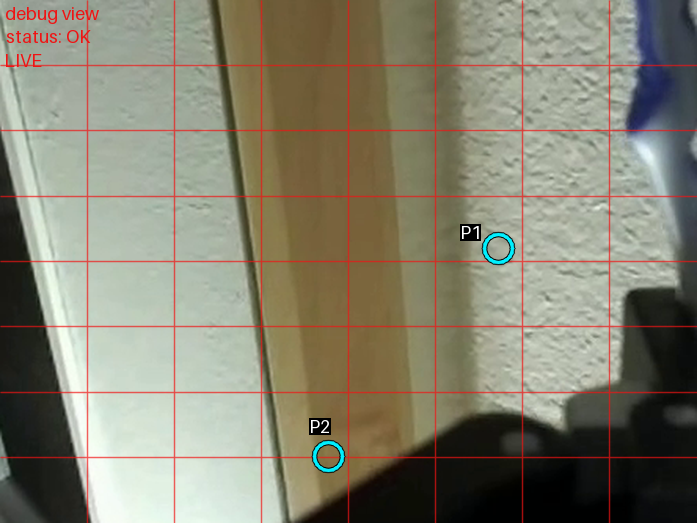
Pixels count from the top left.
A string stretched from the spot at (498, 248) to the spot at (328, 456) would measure 0.115 m.
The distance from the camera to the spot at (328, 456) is 0.500 m.
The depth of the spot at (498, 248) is 0.495 m.
